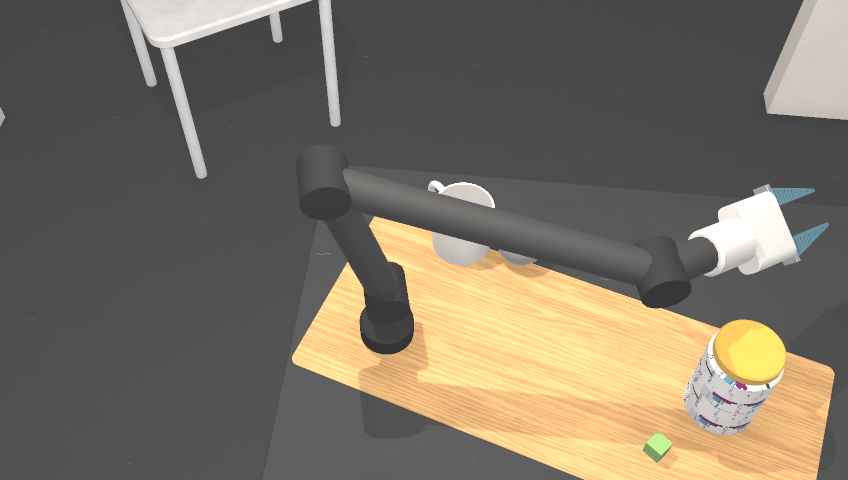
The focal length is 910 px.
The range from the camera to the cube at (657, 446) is 107.3cm.
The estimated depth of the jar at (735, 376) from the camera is 100.4cm.
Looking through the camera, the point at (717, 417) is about 107.3cm away.
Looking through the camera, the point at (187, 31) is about 196.7cm away.
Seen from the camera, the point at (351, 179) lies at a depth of 91.5cm.
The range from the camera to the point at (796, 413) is 112.5cm.
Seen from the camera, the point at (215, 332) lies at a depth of 204.9cm.
